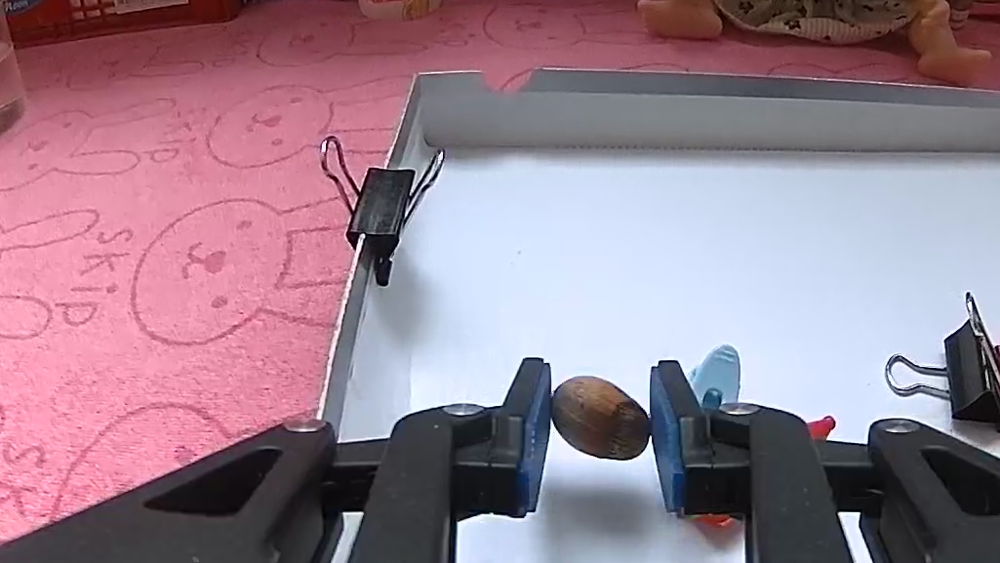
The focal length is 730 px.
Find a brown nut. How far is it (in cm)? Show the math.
Position in the image: (600, 421)
Edges: (580, 451), (618, 388)
Span in the image = sqrt((618 - 580)^2 + (451 - 388)^2) = 74 px
True span ≈ 1.6 cm
Distance = focal length * true span / span in the image = 730 * 1.6 / 74 = 15.8 cm
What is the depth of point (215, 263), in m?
0.236
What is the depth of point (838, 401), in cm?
20.3
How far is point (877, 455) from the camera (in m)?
0.091
